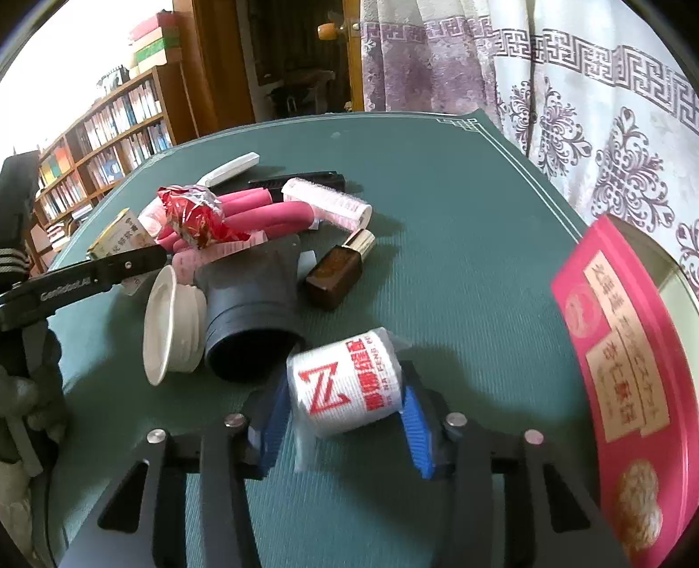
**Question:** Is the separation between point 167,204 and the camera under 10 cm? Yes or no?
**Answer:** no

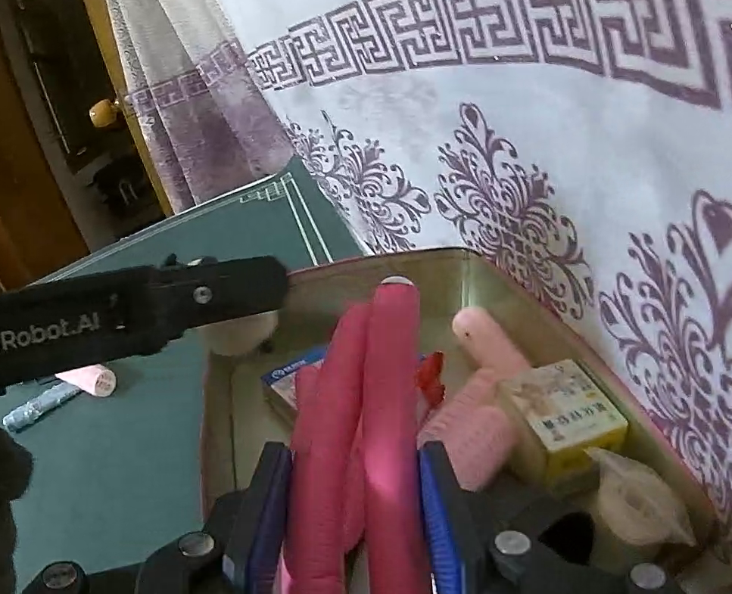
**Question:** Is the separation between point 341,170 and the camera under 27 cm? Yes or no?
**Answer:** no

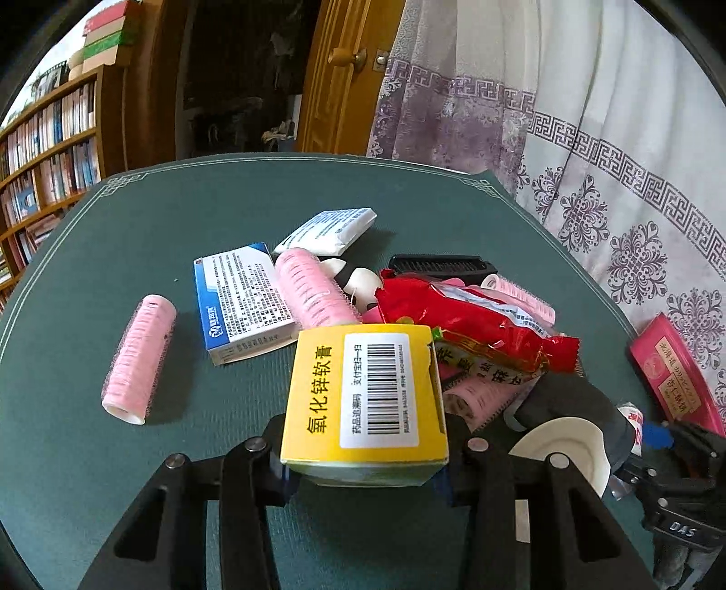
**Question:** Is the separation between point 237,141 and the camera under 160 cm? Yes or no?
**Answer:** no

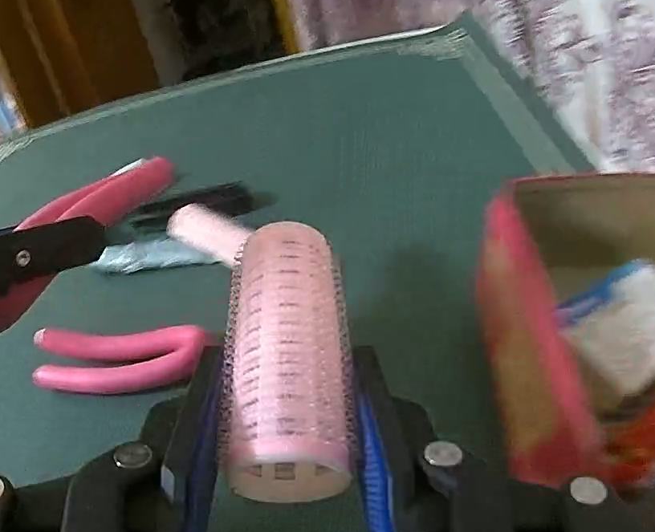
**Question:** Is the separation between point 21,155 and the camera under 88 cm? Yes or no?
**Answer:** yes

